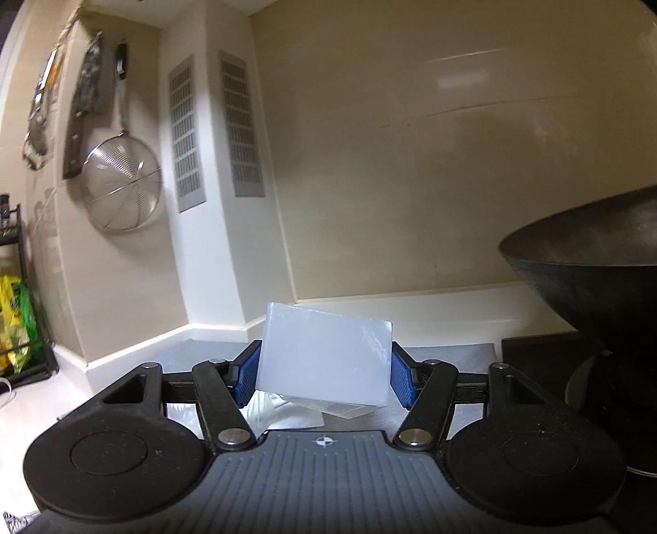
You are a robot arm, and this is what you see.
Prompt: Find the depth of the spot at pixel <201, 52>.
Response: 43.1 cm

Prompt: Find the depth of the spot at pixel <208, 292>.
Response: 50.5 cm

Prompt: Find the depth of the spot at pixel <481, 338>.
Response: 43.5 cm

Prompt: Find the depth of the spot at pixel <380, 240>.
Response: 51.0 cm

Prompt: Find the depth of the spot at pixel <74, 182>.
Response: 34.9 cm

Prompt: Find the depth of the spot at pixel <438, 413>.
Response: 6.6 cm

